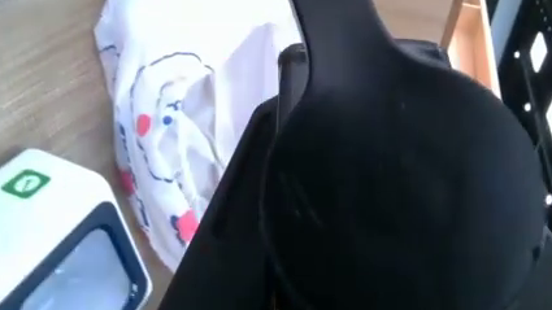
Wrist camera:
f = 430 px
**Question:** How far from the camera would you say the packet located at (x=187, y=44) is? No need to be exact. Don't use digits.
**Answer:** twenty-eight centimetres

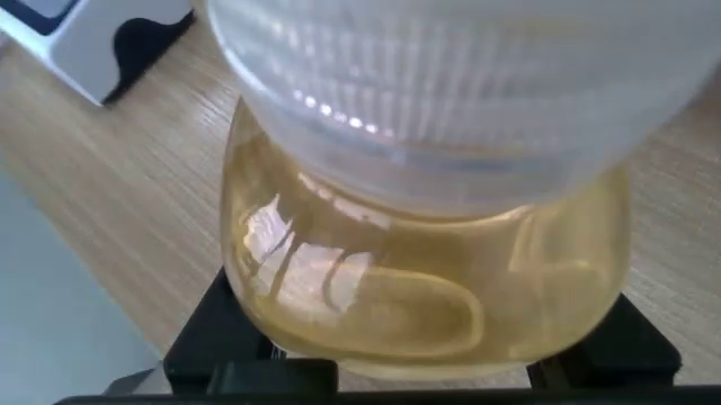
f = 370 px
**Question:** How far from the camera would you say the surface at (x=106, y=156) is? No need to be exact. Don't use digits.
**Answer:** twenty-eight centimetres

